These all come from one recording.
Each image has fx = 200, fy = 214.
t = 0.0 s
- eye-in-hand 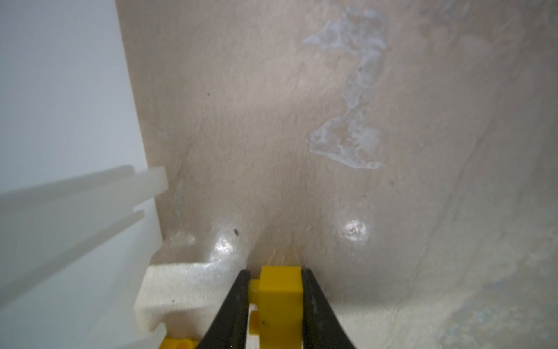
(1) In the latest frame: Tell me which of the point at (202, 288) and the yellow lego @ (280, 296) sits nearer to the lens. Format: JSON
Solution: {"value": "yellow lego @ (280, 296)"}
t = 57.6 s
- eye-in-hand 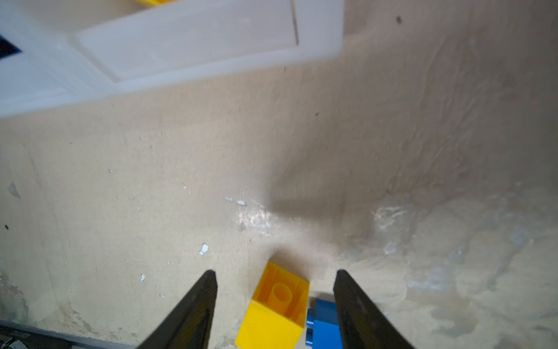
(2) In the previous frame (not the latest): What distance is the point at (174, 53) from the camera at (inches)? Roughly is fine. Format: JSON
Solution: {"value_in": 3}
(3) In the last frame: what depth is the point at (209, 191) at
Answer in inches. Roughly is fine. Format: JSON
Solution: {"value_in": 5}
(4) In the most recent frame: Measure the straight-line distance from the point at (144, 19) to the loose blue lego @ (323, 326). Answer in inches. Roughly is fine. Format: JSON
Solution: {"value_in": 7}
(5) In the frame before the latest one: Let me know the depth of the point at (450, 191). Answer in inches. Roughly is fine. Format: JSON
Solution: {"value_in": 3}
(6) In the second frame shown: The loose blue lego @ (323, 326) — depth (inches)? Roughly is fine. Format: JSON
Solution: {"value_in": 5}
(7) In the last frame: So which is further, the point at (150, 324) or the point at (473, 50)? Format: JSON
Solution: {"value": "point at (150, 324)"}
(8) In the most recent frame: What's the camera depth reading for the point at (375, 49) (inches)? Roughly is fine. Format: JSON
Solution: {"value_in": 4}
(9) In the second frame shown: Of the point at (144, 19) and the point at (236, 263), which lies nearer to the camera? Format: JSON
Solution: {"value": "point at (144, 19)"}
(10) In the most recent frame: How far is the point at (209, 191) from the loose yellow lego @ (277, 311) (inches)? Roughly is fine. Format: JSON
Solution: {"value_in": 3}
